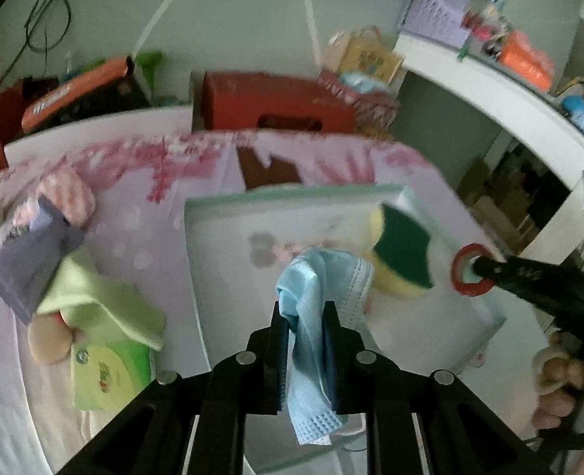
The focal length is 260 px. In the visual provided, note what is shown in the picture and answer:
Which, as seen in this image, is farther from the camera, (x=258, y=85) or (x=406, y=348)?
(x=258, y=85)

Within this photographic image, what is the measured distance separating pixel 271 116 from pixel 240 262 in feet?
1.214

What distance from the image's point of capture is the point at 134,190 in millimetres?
263

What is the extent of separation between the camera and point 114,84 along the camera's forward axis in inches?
11.26

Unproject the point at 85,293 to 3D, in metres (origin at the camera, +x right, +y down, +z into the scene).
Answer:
(-0.131, 0.034, 0.120)

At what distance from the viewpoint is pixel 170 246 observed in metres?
0.227

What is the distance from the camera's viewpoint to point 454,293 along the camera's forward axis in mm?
257

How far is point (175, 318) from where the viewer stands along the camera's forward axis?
0.593 ft

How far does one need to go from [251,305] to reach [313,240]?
0.325 ft

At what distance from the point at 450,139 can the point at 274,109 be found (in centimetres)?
112.0

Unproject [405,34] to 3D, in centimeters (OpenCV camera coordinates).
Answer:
(34.3, -63.3, 55.3)

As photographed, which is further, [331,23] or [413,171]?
[331,23]

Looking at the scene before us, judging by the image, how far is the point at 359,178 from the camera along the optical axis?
379mm

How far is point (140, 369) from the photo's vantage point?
12.9 centimetres

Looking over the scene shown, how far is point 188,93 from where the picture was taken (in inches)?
22.99

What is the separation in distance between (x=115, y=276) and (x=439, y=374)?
240 mm

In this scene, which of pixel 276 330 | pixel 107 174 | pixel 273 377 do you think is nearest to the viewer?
pixel 273 377

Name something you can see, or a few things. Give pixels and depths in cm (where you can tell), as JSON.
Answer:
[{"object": "green wipes pack", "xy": [107, 374], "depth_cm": 11.6}, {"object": "red box", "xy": [270, 102], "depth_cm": 46.6}, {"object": "purple packet", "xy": [27, 257]}, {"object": "pink floral tablecloth", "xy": [136, 207], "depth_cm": 24.8}, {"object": "white shelf", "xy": [491, 81], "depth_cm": 37.7}, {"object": "roll", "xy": [458, 274], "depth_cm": 21.7}]
